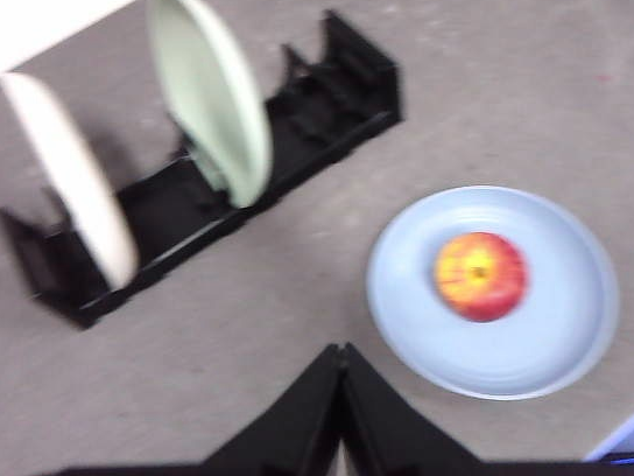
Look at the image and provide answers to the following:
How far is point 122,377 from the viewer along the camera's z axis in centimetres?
49.3

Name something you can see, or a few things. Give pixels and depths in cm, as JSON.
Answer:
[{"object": "table", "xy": [251, 324], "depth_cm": 49.6}]

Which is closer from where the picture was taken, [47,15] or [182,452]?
[182,452]

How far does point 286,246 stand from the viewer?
0.532 m

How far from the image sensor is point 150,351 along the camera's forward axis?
1.643 feet

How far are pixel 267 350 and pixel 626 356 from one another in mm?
303

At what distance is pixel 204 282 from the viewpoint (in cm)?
52.8

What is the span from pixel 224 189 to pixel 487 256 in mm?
273

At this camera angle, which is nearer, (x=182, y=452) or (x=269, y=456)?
(x=269, y=456)

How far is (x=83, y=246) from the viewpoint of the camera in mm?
548

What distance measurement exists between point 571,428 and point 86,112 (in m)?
0.636

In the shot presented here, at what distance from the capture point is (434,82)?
0.603 metres

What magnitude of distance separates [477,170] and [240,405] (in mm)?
322

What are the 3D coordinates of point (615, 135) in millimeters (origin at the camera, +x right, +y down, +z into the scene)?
(299, -102, 524)

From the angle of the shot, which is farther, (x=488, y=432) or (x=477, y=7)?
(x=477, y=7)

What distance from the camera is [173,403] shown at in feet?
1.549

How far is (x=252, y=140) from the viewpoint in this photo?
438 millimetres

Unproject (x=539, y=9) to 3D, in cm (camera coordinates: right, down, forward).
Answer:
(26.4, -27.1, 63.0)
